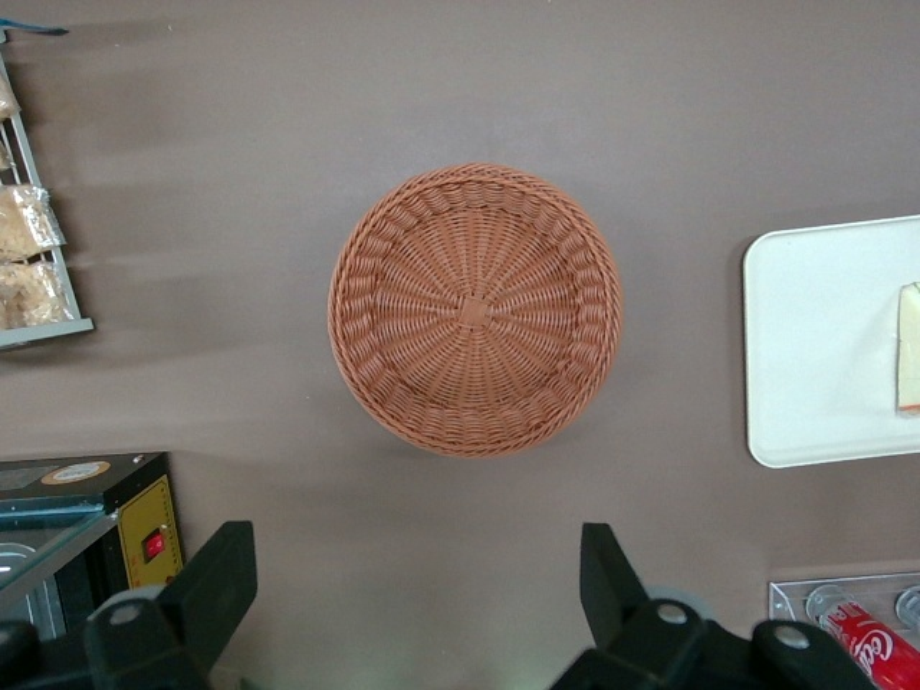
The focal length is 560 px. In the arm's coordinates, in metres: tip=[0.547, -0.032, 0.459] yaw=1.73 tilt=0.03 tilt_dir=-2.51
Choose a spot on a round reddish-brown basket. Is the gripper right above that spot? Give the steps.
Round reddish-brown basket: pixel (477, 301)
Where the gripper would land: (456, 343)
Gap right in the picture ≈ 0.024 m
Gap up in the picture ≈ 0.046 m
Picture right, in the arm's axes = (cos(yaw), sin(yaw)) = (cos(1.73), sin(1.73)) = (-0.159, 0.987)
Picture up, in the arm's axes = (-sin(yaw), cos(yaw)) = (-0.987, -0.159)
Move = gap right × picture right + gap up × picture up = 0.024 × (-0.159, 0.987) + 0.046 × (-0.987, -0.159) = (-0.049, 0.016) m
Goal = tip + move = (0.547, -0.032) + (-0.049, 0.016) = (0.498, -0.016) m
Length of the move = √((-0.049)² + 0.016²) = 0.052 m
Lined up (within 0.02 m)? 0.052 ≥ 0.02, so no
